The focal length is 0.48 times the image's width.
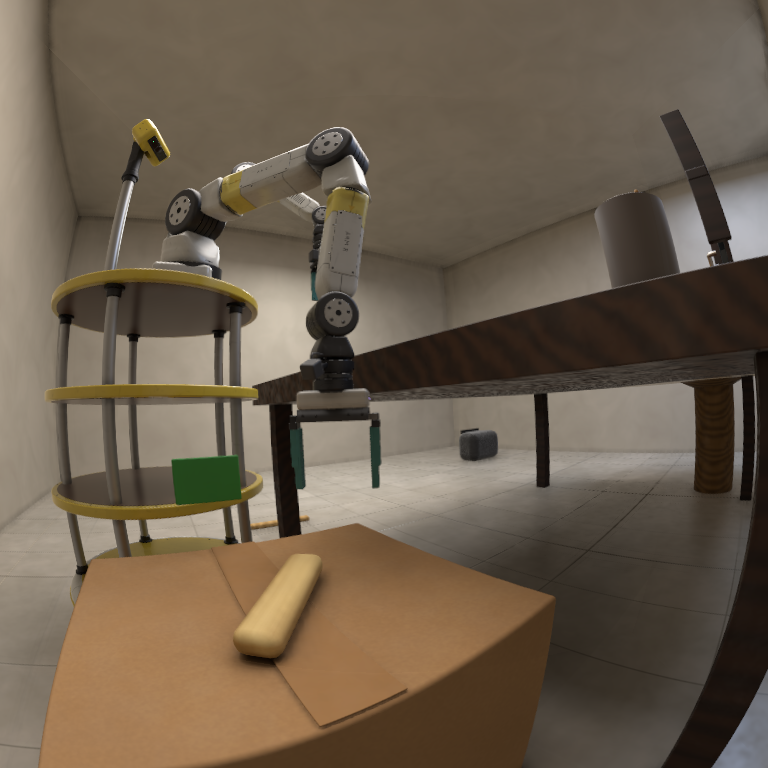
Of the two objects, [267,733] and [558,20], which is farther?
[558,20]

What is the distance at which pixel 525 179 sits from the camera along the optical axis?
9.349 feet

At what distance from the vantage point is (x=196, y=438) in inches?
125.11

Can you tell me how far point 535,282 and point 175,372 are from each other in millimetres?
4000

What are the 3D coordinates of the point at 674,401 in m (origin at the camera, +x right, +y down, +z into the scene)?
(2.687, 0.162, 2.658)

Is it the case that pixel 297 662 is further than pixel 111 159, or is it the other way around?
pixel 111 159

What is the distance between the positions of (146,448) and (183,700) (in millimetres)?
3402

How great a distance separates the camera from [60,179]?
1771 mm

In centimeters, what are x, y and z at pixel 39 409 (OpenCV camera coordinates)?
(-267.7, 19.8, 196.1)

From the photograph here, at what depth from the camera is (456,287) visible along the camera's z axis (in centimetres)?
502.5

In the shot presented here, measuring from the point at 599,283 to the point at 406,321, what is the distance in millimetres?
2459

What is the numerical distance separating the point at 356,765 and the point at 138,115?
3034 millimetres

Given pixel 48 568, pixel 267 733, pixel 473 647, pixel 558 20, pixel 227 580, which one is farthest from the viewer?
pixel 558 20

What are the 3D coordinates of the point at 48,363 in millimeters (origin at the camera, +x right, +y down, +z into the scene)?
(-2840, -174, 2192)

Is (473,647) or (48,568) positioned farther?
(48,568)

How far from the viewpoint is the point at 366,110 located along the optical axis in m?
2.02

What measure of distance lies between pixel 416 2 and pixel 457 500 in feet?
9.43

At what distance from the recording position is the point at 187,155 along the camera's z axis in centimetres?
219.2

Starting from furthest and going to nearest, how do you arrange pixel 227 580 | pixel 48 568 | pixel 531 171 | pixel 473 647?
1. pixel 531 171
2. pixel 48 568
3. pixel 227 580
4. pixel 473 647

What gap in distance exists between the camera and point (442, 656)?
26.9cm

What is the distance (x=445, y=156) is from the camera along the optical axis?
8.463 feet

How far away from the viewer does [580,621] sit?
2.433 ft

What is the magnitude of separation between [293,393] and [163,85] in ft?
7.22
